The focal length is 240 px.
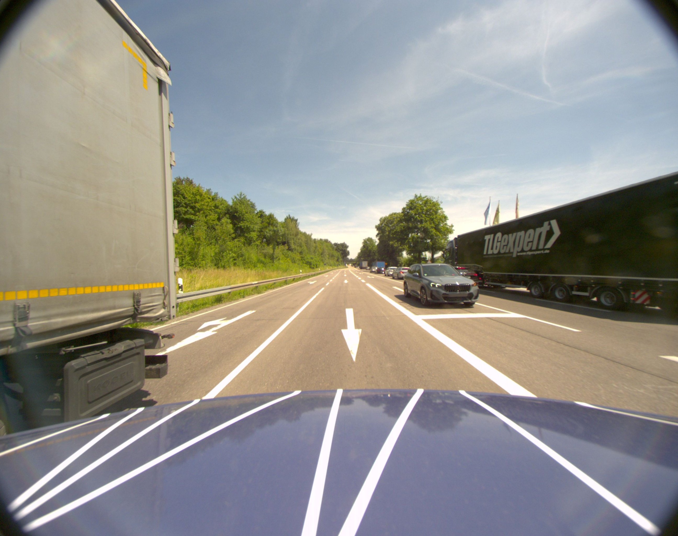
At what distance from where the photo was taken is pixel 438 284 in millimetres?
8323

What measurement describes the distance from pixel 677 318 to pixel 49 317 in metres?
13.0

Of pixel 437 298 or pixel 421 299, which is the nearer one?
pixel 437 298

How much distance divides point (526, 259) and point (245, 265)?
36.7 metres

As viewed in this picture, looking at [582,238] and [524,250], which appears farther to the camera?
[524,250]

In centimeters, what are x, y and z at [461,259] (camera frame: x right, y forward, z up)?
(991, 1944, 92)

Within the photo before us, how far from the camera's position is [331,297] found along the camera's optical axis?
43.1ft

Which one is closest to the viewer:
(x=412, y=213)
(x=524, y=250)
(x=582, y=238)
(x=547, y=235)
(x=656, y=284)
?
(x=656, y=284)

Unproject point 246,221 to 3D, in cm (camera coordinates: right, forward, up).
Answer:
(-1683, 4253, 876)

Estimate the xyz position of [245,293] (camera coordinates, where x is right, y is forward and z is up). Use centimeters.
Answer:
(-571, 1431, -137)

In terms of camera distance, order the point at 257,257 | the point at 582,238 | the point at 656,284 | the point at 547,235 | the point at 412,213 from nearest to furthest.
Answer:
the point at 656,284, the point at 582,238, the point at 547,235, the point at 257,257, the point at 412,213

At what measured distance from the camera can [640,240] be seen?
23.4 feet

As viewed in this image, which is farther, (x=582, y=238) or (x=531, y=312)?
(x=582, y=238)

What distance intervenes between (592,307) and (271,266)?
38.4 meters

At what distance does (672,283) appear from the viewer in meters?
6.42

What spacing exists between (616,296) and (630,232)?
205 centimetres

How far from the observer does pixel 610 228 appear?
7.91 meters

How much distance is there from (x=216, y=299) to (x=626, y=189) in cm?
1694

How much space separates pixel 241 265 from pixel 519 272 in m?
35.6

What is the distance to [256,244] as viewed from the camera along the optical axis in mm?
45292

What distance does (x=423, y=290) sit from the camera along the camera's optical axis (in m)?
8.78

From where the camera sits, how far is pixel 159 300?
2.64 metres

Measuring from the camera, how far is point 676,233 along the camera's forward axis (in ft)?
21.0
